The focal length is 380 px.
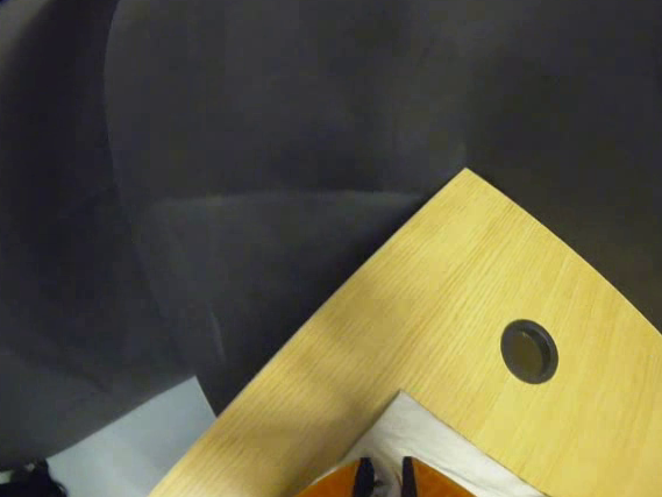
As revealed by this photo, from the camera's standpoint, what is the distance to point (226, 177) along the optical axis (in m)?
0.310

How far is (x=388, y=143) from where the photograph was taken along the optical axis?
322mm

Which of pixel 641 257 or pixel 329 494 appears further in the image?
pixel 641 257

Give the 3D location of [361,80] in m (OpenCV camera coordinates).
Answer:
(0.017, -0.144, 0.255)

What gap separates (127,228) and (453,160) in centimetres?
32.0

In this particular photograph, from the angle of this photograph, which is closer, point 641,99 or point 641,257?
point 641,99

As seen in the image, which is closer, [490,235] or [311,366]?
[311,366]

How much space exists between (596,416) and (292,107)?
0.374 metres

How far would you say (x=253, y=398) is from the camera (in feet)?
0.658

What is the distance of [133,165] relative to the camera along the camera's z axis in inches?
10.07

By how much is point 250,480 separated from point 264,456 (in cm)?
1.8

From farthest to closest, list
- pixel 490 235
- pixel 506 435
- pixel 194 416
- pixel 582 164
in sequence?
1. pixel 194 416
2. pixel 490 235
3. pixel 582 164
4. pixel 506 435

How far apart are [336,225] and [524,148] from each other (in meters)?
0.210

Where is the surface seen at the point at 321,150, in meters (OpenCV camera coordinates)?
(-0.010, -0.097, 0.314)

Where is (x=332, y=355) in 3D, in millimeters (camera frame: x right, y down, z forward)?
(0, 76, 226)

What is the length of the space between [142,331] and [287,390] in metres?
0.354

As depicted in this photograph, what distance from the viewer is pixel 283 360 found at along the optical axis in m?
0.219

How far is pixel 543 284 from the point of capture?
0.297 m

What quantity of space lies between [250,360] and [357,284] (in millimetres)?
375

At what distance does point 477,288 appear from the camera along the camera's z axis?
282mm

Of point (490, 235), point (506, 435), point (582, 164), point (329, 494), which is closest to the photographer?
point (329, 494)

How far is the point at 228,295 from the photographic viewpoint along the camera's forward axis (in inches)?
16.96

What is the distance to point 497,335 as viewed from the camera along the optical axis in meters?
0.256
